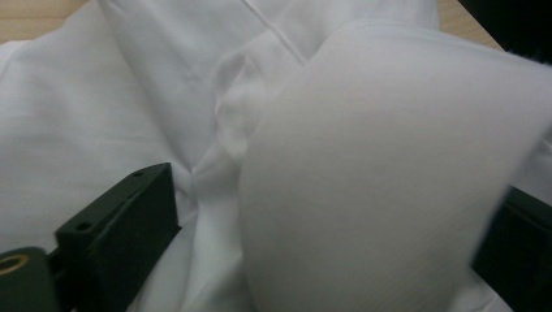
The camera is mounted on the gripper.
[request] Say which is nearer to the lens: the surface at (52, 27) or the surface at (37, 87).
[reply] the surface at (37, 87)
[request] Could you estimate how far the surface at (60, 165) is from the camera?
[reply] 9.4 centimeters
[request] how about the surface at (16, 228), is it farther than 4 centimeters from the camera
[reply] yep
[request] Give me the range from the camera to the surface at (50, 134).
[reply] 10.0 centimeters
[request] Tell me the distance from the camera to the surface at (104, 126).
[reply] 10.3 centimeters
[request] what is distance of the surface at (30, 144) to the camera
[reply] 10.2 centimeters
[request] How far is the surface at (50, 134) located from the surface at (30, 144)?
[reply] 0.9 centimeters
